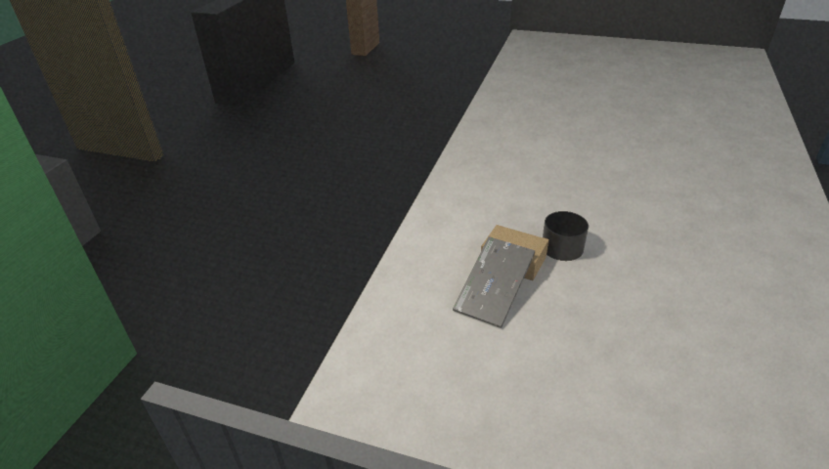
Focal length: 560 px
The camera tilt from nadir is 52°.
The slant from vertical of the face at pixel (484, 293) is 72°.
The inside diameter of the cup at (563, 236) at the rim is 8cm.
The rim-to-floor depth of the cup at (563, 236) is 5cm.
